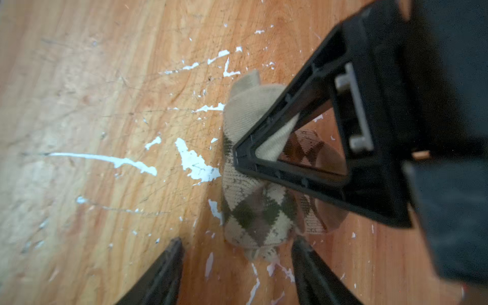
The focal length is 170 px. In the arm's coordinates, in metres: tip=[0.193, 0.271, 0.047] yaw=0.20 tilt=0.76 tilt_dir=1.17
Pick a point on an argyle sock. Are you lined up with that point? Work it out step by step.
Argyle sock: at (253, 211)
Going straight down, the gripper lands at: (221, 233)
Error right in the picture ≈ 0.012 m
Error up in the picture ≈ 0.016 m
Picture right, in the arm's axes = (cos(yaw), sin(yaw)) = (cos(0.20), sin(0.20)) = (0.980, 0.199)
Picture up, in the arm's axes = (-sin(yaw), cos(yaw)) = (-0.199, 0.980)
Move = error right × picture right + error up × picture up = 0.012 × (0.980, 0.199) + 0.016 × (-0.199, 0.980) = (0.009, 0.018) m
New position = tip + move = (0.193, 0.271) + (0.009, 0.018) = (0.202, 0.289) m
Length of the move = √(0.009² + 0.018²) = 0.02012 m
Lined up (within 0.02 m)? 0.02012 ≥ 0.02, so no
